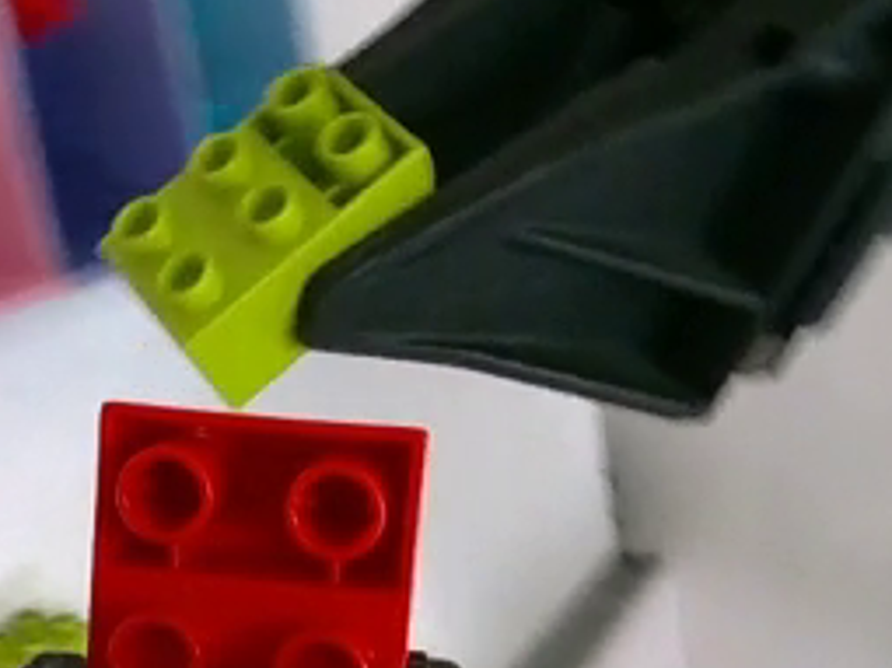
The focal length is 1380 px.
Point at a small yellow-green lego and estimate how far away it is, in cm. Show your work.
Location: (288, 190)
Opposite edges: (164, 324), (398, 124)
Apparent size = √((398 − 164)² + (324 − 124)²) = 308 px
True size ≈ 4.6 cm
Distance = focal length × true size / apparent size = 1380 × 4.6 / 308 = 20.6 cm
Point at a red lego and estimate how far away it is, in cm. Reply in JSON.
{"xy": [257, 540], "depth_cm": 13.4}
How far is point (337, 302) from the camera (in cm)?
20.5
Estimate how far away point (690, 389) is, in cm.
23.6
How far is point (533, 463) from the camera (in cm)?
79.1
